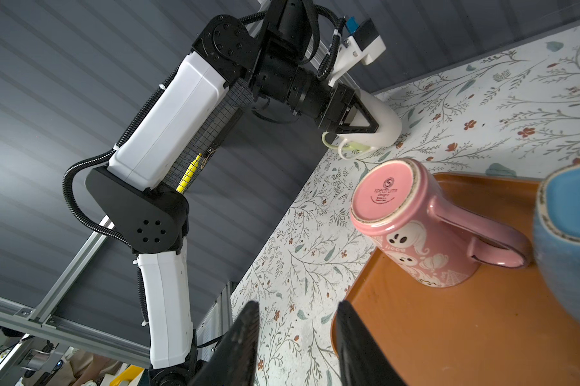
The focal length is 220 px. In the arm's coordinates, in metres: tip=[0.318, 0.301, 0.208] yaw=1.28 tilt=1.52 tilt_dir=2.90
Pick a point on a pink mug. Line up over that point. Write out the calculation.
Pink mug: pixel (411, 230)
Going straight down, the gripper lands: below the picture
Error right in the picture: about 0.047 m
Error up in the picture: about 0.086 m
Picture right, in the arm's axes = (cos(yaw), sin(yaw)) = (cos(1.28), sin(1.28)) = (0.287, 0.958)
Picture up, in the arm's axes = (-sin(yaw), cos(yaw)) = (-0.958, 0.287)
Move = error right * picture right + error up * picture up = 0.047 * (0.287, 0.958) + 0.086 * (-0.958, 0.287) = (-0.069, 0.070) m
Goal = tip + move = (0.318, 0.301) + (-0.069, 0.070) = (0.249, 0.371) m
Distance to move = sqrt((-0.069)^2 + 0.070^2) = 0.098 m
Lined up to begin with (within 0.02 m)? 0.098 >= 0.02, so no
